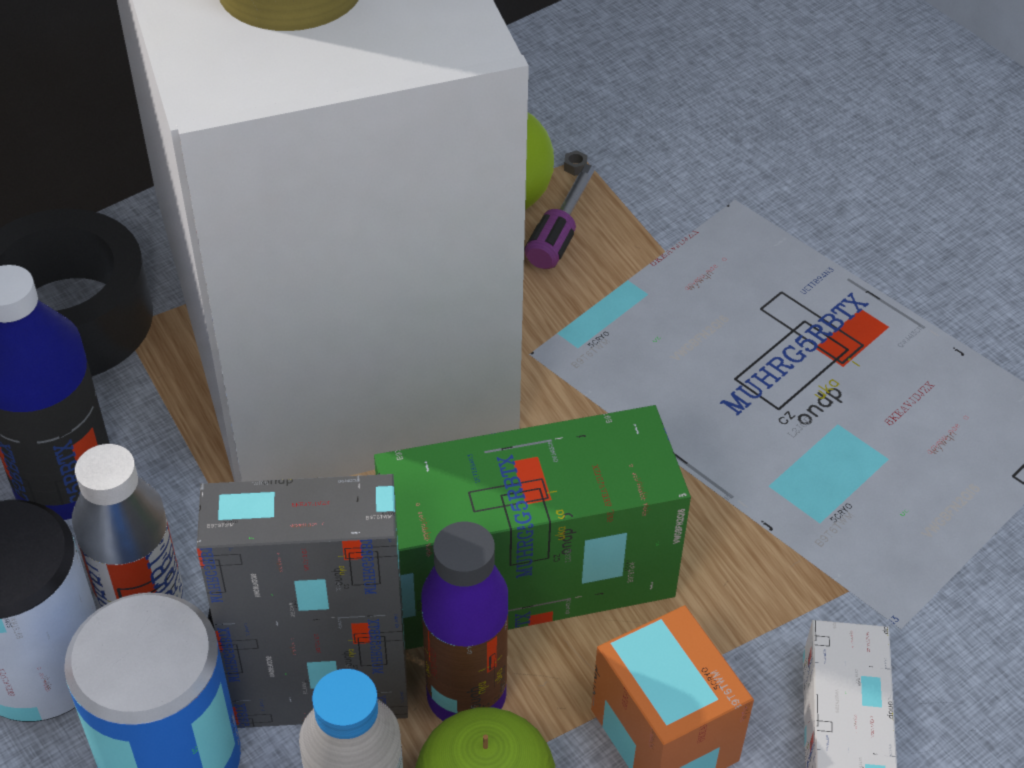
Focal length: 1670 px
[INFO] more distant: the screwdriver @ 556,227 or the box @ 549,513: The screwdriver.
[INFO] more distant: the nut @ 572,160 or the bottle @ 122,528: The nut.
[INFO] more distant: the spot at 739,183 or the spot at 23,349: The spot at 739,183.
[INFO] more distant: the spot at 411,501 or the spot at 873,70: The spot at 873,70.
